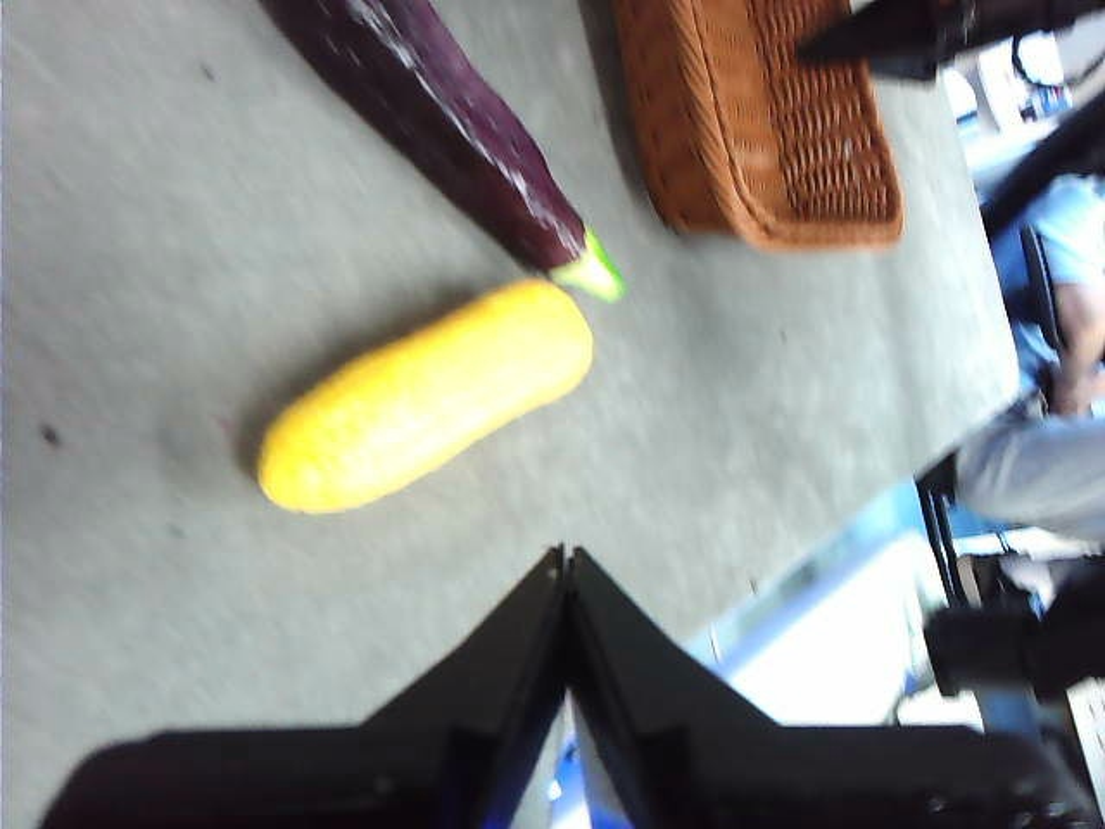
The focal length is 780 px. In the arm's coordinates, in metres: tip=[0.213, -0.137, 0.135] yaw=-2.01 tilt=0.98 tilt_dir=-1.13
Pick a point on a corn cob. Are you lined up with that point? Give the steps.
Corn cob: at (423, 398)
Where the gripper would land, going straight down: (252, 622)
Gap right in the picture ≈ 0.031 m
Gap up in the picture ≈ 0.065 m
Picture right, in the arm's axes = (cos(yaw), sin(yaw)) = (cos(-2.01), sin(-2.01)) = (-0.425, -0.905)
Picture up, in the arm's axes = (-sin(yaw), cos(yaw)) = (0.905, -0.425)
Move = gap right × picture right + gap up × picture up = 0.031 × (-0.425, -0.905) + 0.065 × (0.905, -0.425) = (0.046, -0.056) m
New position = tip + move = (0.213, -0.137) + (0.046, -0.056) = (0.259, -0.193) m
Distance to move = √(0.046² + (-0.056)²) = 0.072 m
Lined up (within 0.02 m)? 0.072 ≥ 0.02, so no
